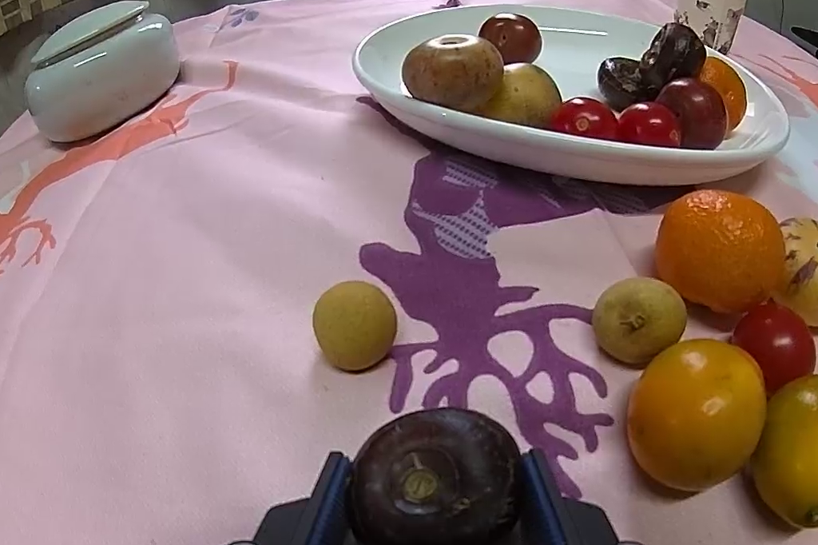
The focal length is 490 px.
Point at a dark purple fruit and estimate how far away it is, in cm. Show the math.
Pixel: (434, 479)
Opposite edges: (351, 493), (517, 493)
Size in pixels = 517 − 351 = 166 px
Real size ≈ 3.7 cm
Depth = focal length × real size / size in pixels = 490 × 3.7 / 166 = 10.9 cm
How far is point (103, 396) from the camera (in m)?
0.142
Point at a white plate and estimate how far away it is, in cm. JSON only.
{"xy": [577, 38], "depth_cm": 31.3}
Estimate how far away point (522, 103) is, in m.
0.193
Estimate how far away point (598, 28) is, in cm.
31.1
